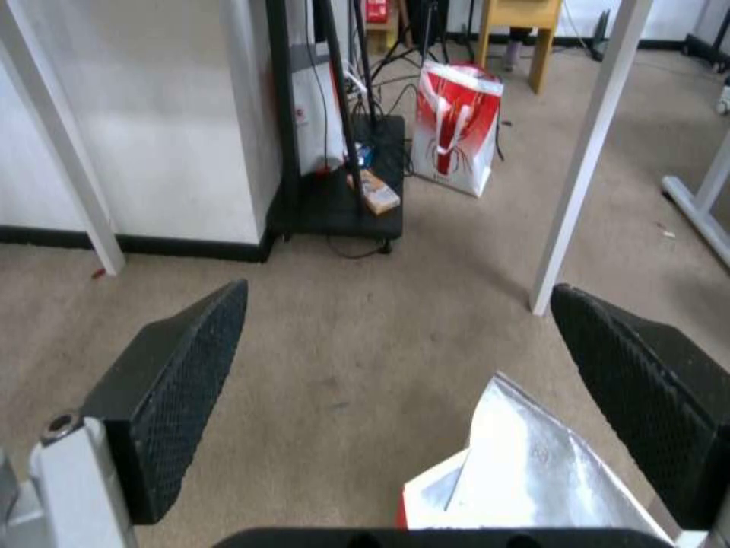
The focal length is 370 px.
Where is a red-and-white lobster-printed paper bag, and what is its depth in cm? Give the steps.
Location: (460, 97)
Opposite edges: (415, 124), (496, 133)
Apparent size = sqrt((496 - 415)^2 + (133 - 124)^2) = 81 px
Physical size: about 28.7 cm
Distance from the camera = focal length * physical size / apparent size = 370 * 28.7 / 81 = 131.1 cm
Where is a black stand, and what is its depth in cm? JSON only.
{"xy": [696, 46], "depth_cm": 251.2}
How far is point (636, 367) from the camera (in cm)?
8.5
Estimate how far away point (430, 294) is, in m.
1.057
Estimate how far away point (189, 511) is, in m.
0.677
